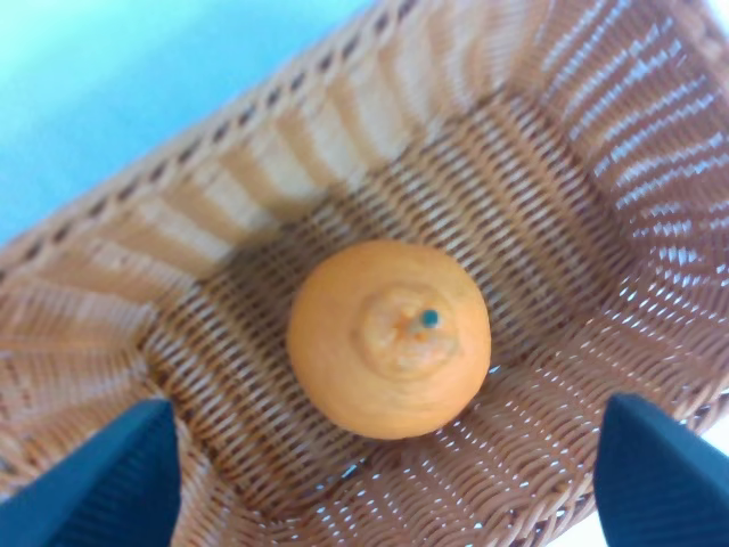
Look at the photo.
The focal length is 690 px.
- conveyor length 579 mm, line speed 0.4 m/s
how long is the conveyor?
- The conveyor is 579 mm long.
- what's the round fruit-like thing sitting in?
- a brown woven basket
- Guess how far pixel (513, 514) is from the lens. Measure in m. Format: JSON
- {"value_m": 0.253}
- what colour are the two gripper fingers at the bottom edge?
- They're dark blue.
- Estimate how far the basket floor at (547, 206) lies from pixel (617, 235) in the physical scene. Measure in m. Format: JSON
- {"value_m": 0.036}
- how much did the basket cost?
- can't tell from a photo
- What's the depth of pixel (229, 278) in this frame? Measure in m. Format: JSON
- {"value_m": 0.314}
